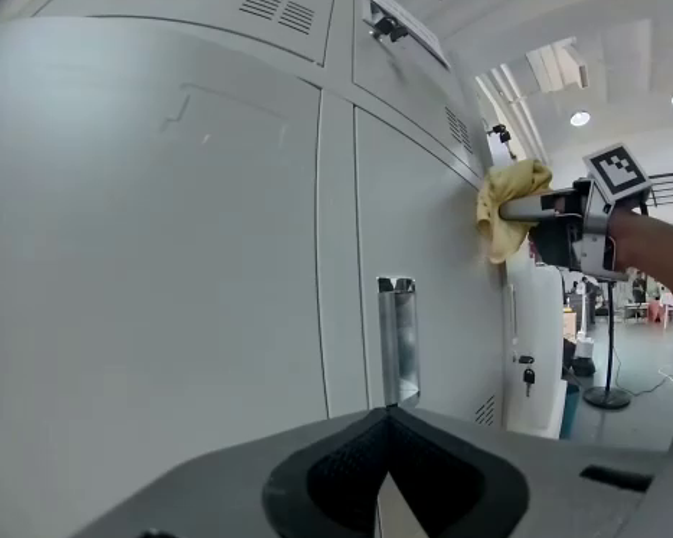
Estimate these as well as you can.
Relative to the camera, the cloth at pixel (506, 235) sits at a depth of 24.0 cm.
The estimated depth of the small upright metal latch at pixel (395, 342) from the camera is 15.1 cm.
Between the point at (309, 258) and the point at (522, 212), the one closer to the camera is the point at (309, 258).
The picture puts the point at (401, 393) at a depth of 14.6 cm.
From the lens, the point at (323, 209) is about 13.8 cm away.
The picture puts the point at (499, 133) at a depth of 33.7 cm.
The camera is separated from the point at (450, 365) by 18.6 cm.
